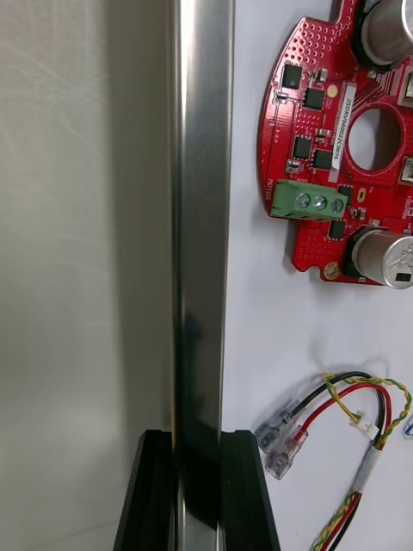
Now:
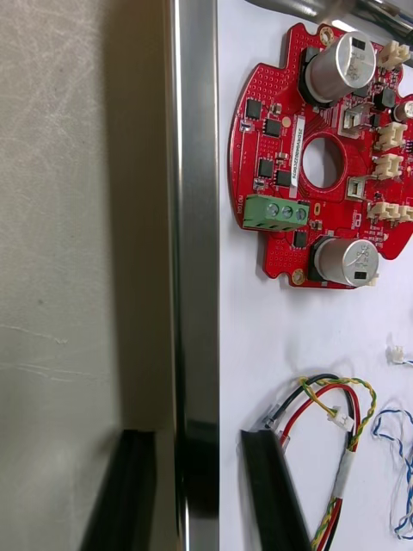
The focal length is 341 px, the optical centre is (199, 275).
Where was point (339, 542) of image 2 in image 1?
out of view
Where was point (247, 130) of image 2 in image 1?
moved
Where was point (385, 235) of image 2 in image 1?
out of view
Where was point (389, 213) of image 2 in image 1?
out of view
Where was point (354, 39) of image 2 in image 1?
out of view
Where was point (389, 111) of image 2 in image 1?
out of view
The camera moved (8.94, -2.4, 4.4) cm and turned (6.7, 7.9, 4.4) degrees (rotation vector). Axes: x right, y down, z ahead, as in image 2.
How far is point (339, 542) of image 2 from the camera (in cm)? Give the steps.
In image 1: out of view, so can't triangulate
Depth by eye ≈ 18.2 cm
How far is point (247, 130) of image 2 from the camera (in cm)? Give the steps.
In image 1: it moved, so can't triangulate
Depth by eye ≈ 11.1 cm
